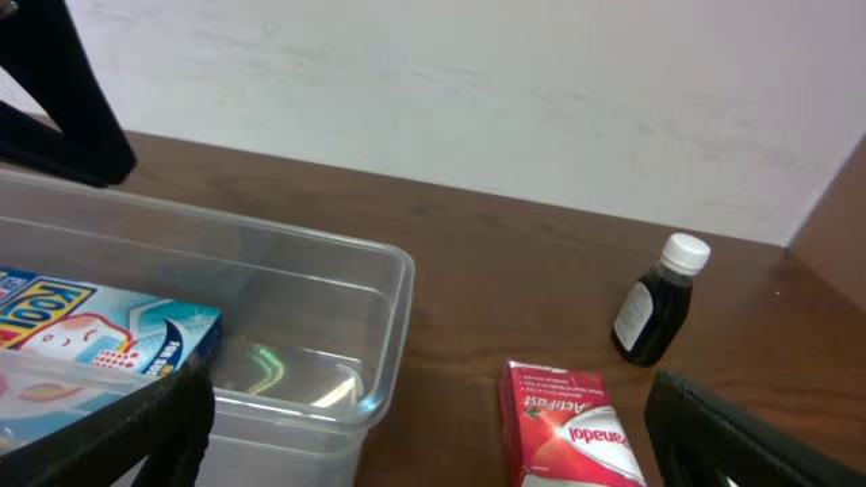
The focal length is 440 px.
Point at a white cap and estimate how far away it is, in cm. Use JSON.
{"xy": [686, 250], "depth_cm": 32.7}
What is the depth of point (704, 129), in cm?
56.5
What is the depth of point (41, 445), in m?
0.063
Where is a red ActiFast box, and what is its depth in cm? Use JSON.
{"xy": [566, 444], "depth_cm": 24.7}
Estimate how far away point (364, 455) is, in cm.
25.8
